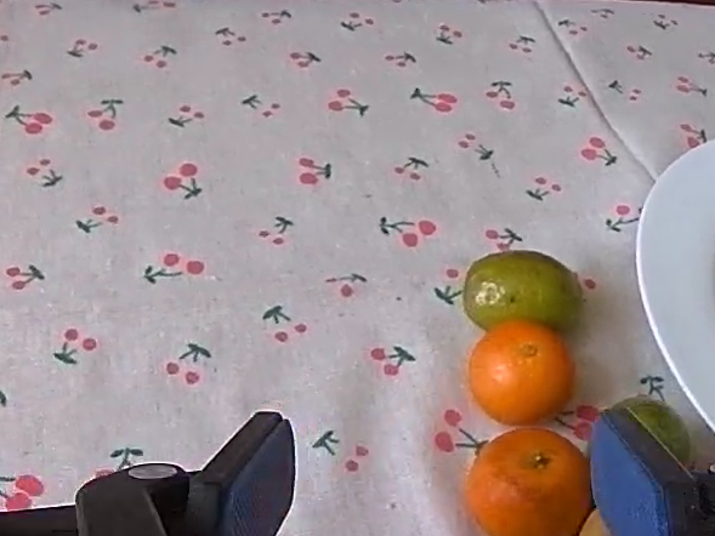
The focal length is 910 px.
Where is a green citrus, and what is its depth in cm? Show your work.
Location: (515, 285)
Edges: (464, 289), (580, 291)
Span in pixels = √((580 − 464)² + (291 − 289)²) = 116 px
Physical span ≈ 3.5 cm
Distance from the camera = focal length × physical span / span in pixels = 910 × 3.5 / 116 = 27.5 cm
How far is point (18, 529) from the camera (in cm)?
8.9
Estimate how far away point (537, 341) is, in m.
0.243
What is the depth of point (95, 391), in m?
0.231
